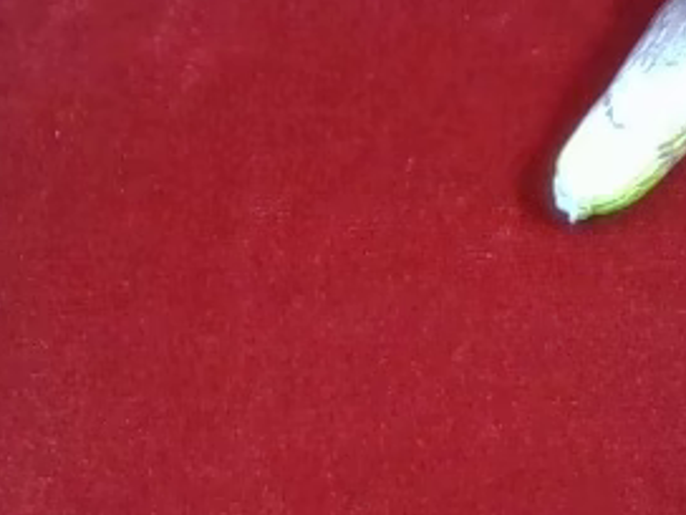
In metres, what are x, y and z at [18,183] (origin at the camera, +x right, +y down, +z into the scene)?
(-0.098, -0.022, 0.470)

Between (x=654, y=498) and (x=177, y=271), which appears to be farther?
(x=177, y=271)

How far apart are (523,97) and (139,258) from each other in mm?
129

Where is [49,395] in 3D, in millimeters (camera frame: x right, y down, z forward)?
(-81, 38, 423)

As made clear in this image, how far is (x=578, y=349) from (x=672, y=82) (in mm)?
83

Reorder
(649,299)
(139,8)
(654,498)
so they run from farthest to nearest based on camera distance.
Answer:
(139,8)
(649,299)
(654,498)

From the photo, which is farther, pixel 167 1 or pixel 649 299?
pixel 167 1

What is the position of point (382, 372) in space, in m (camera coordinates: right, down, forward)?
(0.011, 0.032, 0.423)

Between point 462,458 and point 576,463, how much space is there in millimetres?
30

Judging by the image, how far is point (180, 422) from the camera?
0.417 meters

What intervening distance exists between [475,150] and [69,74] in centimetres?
13.2

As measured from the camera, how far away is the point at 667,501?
0.395 meters

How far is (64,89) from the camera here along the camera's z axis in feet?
1.612

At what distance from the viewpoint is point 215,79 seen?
491mm

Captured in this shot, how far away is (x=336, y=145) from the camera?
47.3cm

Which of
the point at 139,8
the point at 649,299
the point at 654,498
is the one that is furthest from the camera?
the point at 139,8

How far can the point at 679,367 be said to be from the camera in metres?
0.419

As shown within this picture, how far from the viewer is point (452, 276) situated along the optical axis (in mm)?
442

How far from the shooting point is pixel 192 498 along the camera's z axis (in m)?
0.402

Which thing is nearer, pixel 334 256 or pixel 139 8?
pixel 334 256

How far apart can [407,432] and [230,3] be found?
0.172m

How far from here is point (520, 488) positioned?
0.399 meters

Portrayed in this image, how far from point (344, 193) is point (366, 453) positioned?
90 mm
